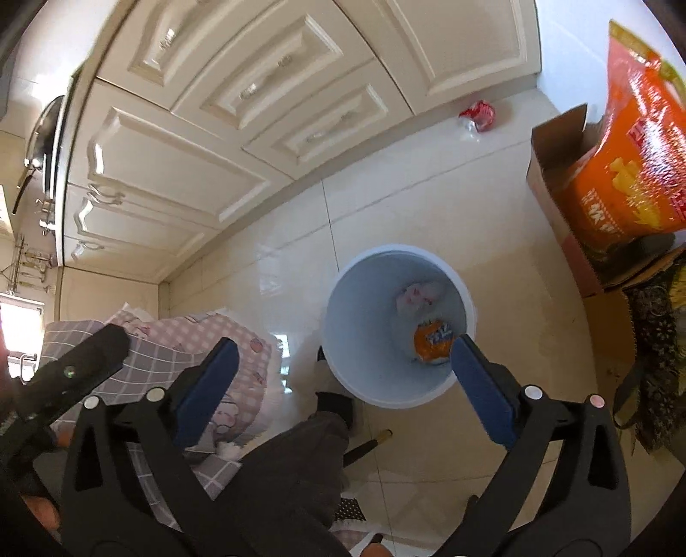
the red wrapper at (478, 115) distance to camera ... 56.6 centimetres.
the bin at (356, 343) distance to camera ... 49.0 centimetres.
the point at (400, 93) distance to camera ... 53.5 centimetres.
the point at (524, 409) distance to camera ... 6.2 centimetres.
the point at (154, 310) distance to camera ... 128.6 centimetres.
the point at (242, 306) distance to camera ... 97.8 centimetres.
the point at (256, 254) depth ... 97.4 centimetres.
